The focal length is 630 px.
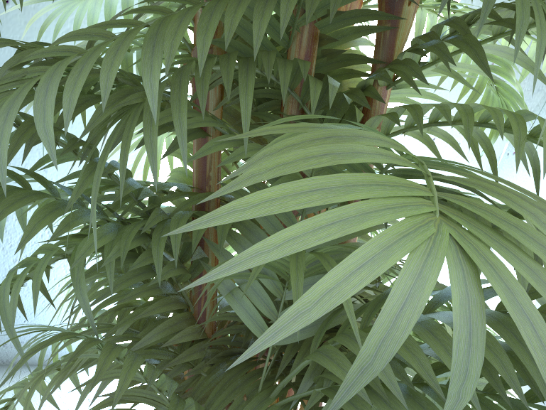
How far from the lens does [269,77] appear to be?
1.49 ft

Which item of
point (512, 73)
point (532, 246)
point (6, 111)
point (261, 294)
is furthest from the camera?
point (512, 73)

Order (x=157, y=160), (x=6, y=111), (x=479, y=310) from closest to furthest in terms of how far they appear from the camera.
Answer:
(x=479, y=310), (x=6, y=111), (x=157, y=160)

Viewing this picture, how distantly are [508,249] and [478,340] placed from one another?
0.04 meters

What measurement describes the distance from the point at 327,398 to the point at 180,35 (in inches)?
12.7

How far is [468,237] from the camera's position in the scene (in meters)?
0.22

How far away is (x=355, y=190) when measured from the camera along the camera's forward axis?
23 centimetres

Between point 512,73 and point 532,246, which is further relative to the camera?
point 512,73

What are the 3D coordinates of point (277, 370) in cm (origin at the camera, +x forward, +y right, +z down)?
(60, 0, 16)

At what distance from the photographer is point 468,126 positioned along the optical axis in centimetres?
49

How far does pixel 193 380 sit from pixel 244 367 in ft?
0.17

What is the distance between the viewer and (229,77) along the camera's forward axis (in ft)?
1.48

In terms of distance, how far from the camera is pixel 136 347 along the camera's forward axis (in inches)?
23.0

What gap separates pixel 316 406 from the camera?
0.55 meters

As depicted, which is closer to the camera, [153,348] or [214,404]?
[214,404]

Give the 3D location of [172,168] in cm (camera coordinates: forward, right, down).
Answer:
(100, -16, -6)

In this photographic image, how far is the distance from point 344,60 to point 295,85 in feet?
0.24

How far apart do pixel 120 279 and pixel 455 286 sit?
428 millimetres

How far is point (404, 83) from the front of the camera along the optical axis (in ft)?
2.07

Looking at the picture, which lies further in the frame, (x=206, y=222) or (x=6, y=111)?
(x=6, y=111)

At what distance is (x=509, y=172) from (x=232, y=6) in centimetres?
176

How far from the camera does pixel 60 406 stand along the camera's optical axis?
7.01ft

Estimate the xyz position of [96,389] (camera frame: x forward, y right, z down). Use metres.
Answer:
(2.30, -0.64, 0.67)
